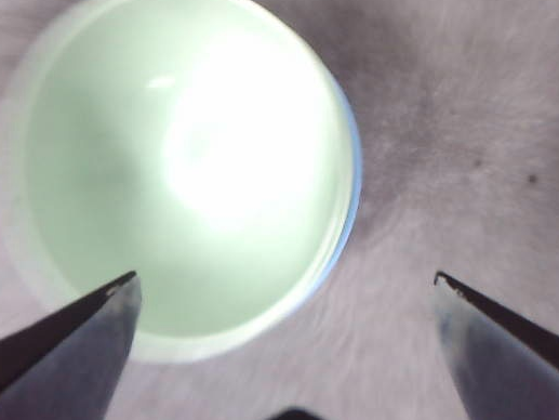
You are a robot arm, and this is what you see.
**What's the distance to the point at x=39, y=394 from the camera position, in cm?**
8.8 cm

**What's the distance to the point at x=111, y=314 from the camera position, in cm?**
11.3 cm

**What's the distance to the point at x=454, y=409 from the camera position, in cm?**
22.7 cm

